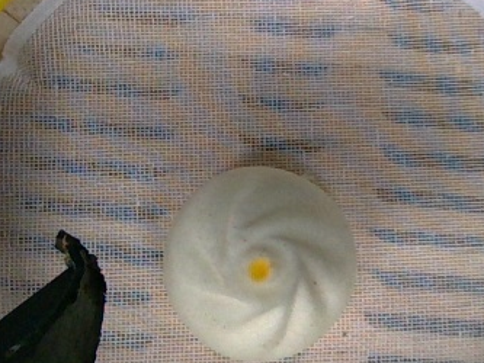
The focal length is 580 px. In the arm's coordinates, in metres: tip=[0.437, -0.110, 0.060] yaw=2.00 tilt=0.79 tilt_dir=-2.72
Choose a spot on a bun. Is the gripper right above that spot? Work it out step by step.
Bun: pixel (259, 282)
Where the gripper would land: (317, 279)
Error right in the image ≈ -0.015 m
Error up in the image ≈ -0.002 m
Image right, in the arm's axes = (cos(yaw), sin(yaw)) = (cos(2.00), sin(2.00)) = (-0.416, 0.909)
Image up, in the arm's axes = (-sin(yaw), cos(yaw)) = (-0.909, -0.416)
Move = error right × image right + error up × image up = -0.015 × (-0.416, 0.909) + (-0.002) × (-0.909, -0.416) = (0.008, -0.013) m
New position = tip + move = (0.437, -0.110) + (0.008, -0.013) = (0.445, -0.123) m
Length of the move = √(0.008² + (-0.013)²) = 0.015 m
Lined up (within 0.02 m)? 0.015 < 0.02, so yes
